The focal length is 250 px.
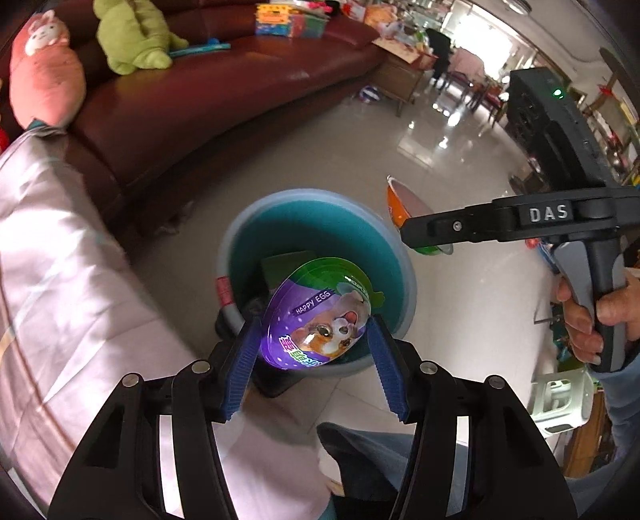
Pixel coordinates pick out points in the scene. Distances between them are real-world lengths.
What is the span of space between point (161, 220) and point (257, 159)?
1.618ft

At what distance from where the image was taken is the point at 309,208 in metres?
0.33

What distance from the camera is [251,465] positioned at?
0.11 meters

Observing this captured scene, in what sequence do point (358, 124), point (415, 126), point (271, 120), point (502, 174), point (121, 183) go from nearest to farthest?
point (121, 183)
point (271, 120)
point (358, 124)
point (415, 126)
point (502, 174)

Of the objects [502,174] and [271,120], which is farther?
[502,174]

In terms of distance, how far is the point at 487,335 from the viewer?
2.537 ft

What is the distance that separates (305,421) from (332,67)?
1269 mm

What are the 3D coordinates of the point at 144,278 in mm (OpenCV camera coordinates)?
(-490, 51, 596)

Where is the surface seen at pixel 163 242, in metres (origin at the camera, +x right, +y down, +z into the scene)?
(-0.460, -0.055, 0.661)

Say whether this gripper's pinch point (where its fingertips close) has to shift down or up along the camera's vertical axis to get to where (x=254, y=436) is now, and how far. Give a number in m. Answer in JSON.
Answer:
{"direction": "down", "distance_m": 0.090}

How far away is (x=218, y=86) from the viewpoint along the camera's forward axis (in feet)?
1.54

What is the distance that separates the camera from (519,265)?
1.06m

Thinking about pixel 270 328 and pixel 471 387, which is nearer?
pixel 471 387

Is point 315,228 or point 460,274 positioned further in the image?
point 460,274

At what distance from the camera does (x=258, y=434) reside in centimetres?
14.5

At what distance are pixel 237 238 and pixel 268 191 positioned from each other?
62.9cm

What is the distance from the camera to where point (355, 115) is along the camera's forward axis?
4.382ft

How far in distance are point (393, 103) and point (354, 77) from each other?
80.0 cm

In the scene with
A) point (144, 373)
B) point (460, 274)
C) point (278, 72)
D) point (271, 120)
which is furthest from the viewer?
point (460, 274)

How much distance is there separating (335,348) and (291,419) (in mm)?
141

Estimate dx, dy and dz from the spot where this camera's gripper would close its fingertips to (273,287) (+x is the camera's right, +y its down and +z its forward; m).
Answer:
(-0.058, 0.005, 0.225)

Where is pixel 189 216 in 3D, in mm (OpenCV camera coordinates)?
(-400, -144, 720)

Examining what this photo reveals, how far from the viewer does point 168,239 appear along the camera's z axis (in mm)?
671

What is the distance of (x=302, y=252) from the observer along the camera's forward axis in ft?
1.34

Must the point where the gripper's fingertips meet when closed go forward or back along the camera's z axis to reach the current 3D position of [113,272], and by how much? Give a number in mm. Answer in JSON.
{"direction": "forward", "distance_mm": 25}

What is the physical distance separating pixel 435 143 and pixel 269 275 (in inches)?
66.82

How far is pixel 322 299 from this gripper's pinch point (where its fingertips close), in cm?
2.8
